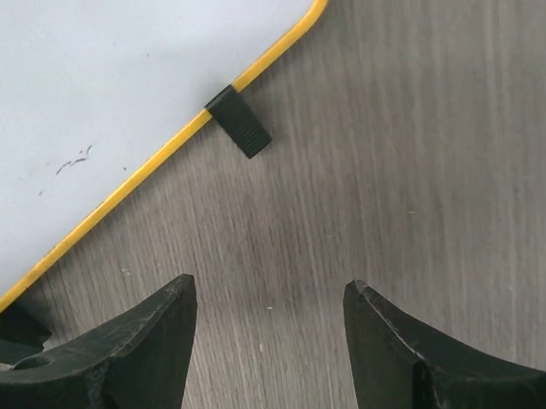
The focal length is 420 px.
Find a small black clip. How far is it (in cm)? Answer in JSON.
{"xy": [229, 109], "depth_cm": 17.0}
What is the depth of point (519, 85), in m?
0.187
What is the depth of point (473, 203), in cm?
19.9
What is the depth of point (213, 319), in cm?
20.9
